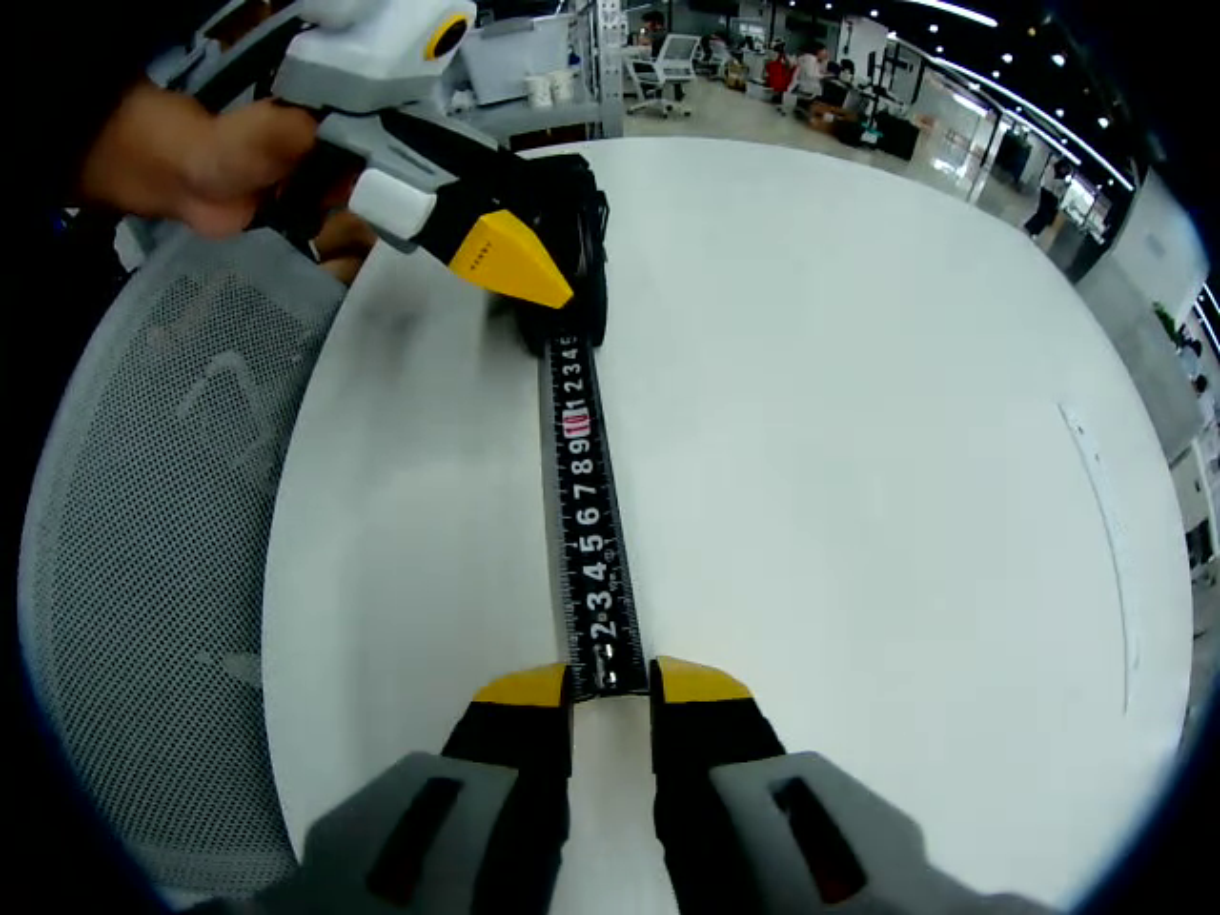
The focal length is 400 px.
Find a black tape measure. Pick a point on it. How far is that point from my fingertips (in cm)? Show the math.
Where the fingertips would meet: at (629, 656), depth ~ 12.5 cm
Black tape measure: at (607, 666), depth ~ 11.4 cm
Ahead = object depth - fingertip depth = 11.4 - 12.5 = -1.1 cm
Right of the fingertips ~ -0.7 cm
Down from the fingertips ~ -0.2 cm
Total distance = sqrt(ahead**2 + right**2 + down**2) = sqrt((-1.1)**2 + (-0.7)**2 + (-0.2)**2) = 1.3 cm
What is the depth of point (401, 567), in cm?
14.9
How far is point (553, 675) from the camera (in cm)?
9.6
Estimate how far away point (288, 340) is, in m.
0.21
